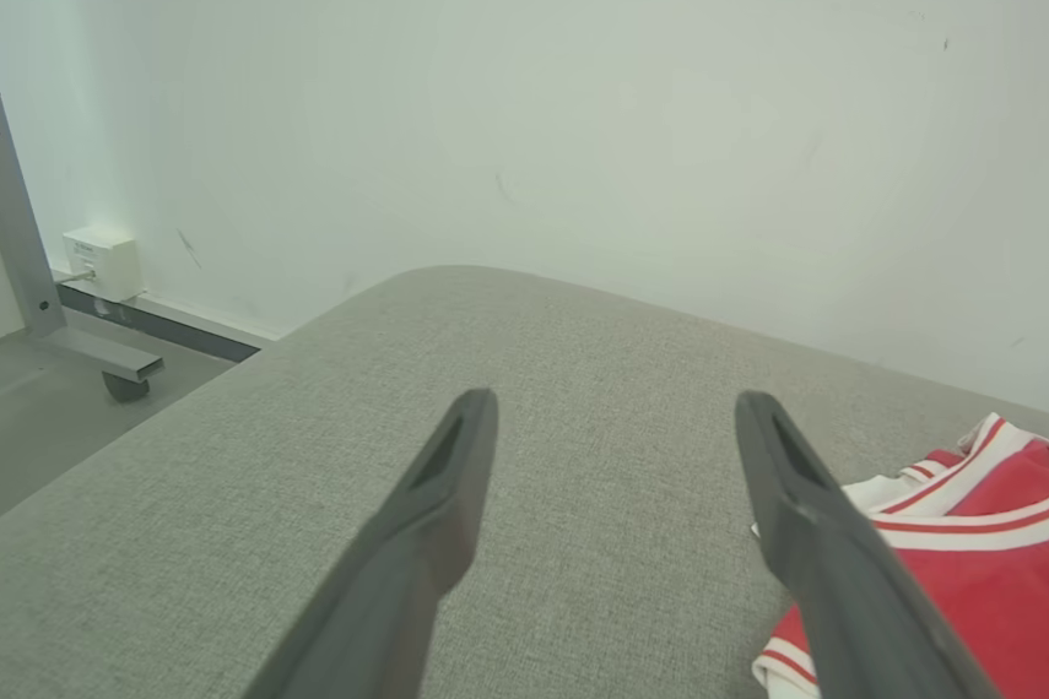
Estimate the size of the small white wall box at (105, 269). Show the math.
Physical size ≈ 10.6 cm
Edges: (97, 226), (111, 300)
Size in the image = sqrt((111 - 97)^2 + (300 - 226)^2) = 75 px
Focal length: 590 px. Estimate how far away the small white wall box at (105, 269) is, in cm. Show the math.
Depth = focal length * physical size / size in the image = 590 * 10.6 / 75 = 83.4 cm
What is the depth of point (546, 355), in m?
0.394
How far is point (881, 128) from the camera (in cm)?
55.9
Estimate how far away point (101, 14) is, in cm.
70.2
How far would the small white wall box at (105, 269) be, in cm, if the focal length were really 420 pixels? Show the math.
Depth = focal length * physical size / size in the image = 420 * 10.6 / 75 = 59.4 cm
